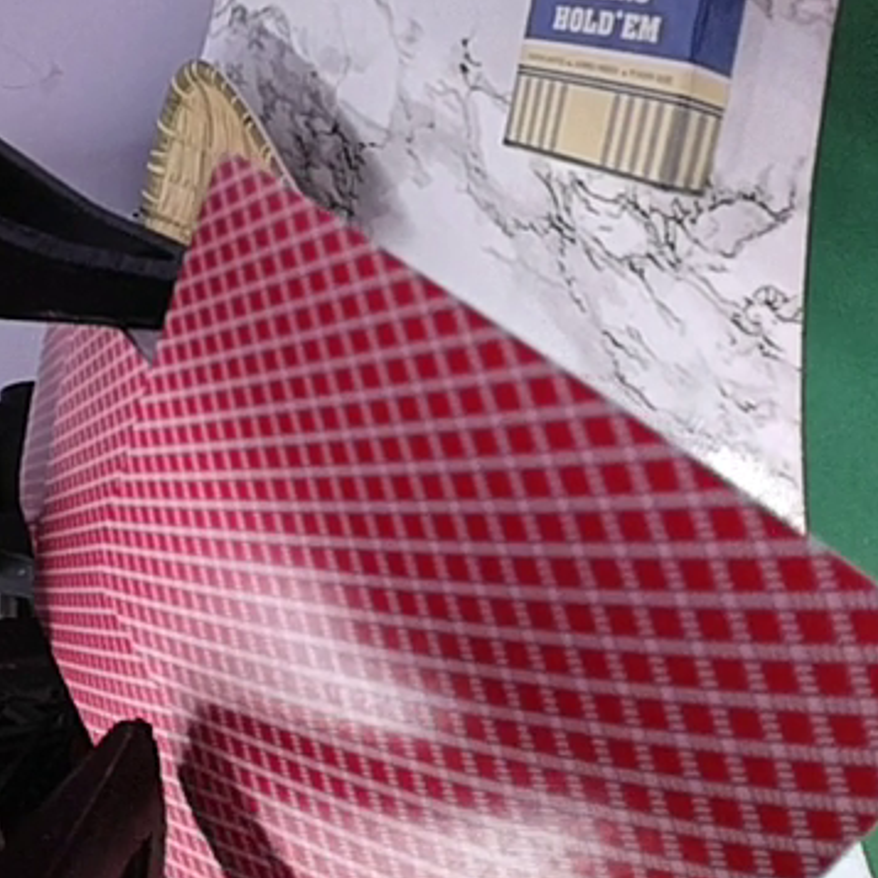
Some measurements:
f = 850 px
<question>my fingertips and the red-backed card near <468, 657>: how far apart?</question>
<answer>approx 4.0 cm</answer>
